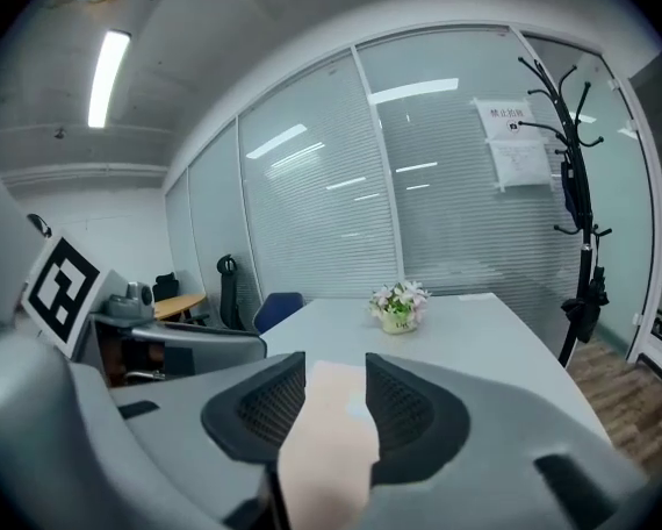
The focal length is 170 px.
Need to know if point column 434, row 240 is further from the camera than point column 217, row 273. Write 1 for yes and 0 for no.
0

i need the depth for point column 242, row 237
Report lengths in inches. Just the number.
52.0

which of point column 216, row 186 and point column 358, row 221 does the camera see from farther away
point column 216, row 186

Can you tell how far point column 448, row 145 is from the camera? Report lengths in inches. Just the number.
24.7

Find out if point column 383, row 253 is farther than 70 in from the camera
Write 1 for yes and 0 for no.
0

